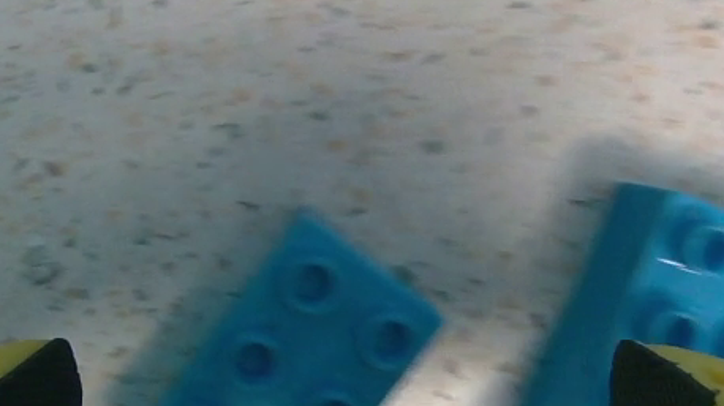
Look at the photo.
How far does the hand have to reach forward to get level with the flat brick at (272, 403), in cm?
About 1.0 cm.
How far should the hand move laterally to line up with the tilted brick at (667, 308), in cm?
Close to 5.7 cm right.
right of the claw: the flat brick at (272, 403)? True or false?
false
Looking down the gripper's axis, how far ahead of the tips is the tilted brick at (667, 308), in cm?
Looks like 1.7 cm.
